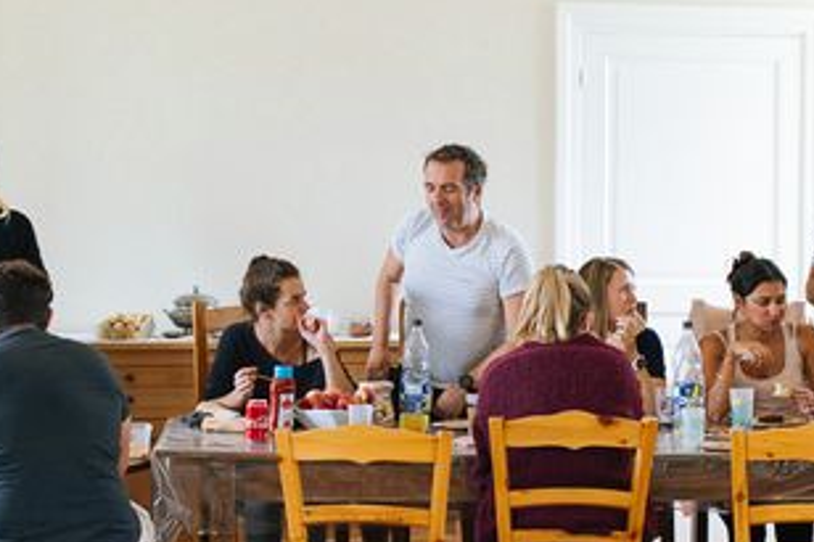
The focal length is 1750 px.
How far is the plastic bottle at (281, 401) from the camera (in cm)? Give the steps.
Endpoints: (281, 364), (284, 430)
Actual span ≈ 18.2 cm
Span in pixels = √((284 - 281)² + (430 - 364)²) = 66 px
Distance = focal length × actual span / span in pixels = 1750 × 18.2 / 66 = 482.6 cm
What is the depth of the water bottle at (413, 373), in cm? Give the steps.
Endpoints: (416, 319), (416, 428)
Actual span ≈ 32.0 cm
Span in pixels = 428 - 319 = 109 px
Distance = focal length × actual span / span in pixels = 1750 × 32.0 / 109 = 513.8 cm
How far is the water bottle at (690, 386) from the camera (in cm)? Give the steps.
Endpoints: (686, 326), (691, 447)
Actual span ≈ 34.5 cm
Span in pixels = √((691 - 686)² + (447 - 326)²) = 121 px
Distance = focal length × actual span / span in pixels = 1750 × 34.5 / 121 = 499.0 cm
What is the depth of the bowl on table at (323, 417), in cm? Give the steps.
Endpoints: (297, 418), (348, 418)
Actual span ≈ 14.1 cm
Span in pixels = 348 - 297 = 51 px
Distance = focal length × actual span / span in pixels = 1750 × 14.1 / 51 = 483.8 cm
